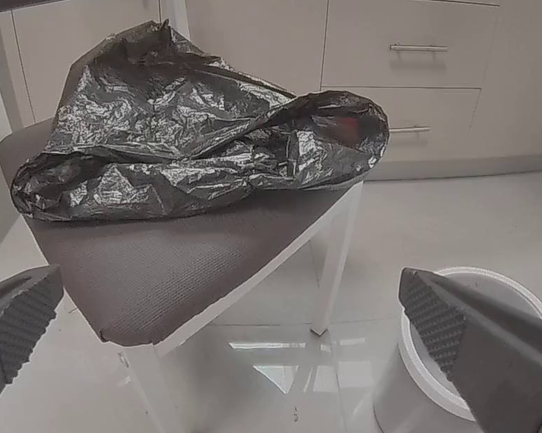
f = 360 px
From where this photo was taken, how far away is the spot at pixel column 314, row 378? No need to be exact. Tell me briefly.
Depth: 68 cm.
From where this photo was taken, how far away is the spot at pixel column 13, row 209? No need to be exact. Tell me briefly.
Depth: 86 cm.
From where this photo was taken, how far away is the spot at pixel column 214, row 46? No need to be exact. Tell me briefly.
Depth: 75 cm.
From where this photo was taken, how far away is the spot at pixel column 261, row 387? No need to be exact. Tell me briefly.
Depth: 66 cm.
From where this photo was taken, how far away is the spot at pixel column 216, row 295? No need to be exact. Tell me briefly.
Depth: 28 cm.
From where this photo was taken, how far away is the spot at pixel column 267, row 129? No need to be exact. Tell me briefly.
Depth: 36 cm.
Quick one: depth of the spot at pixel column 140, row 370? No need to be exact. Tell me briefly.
About 28 cm.
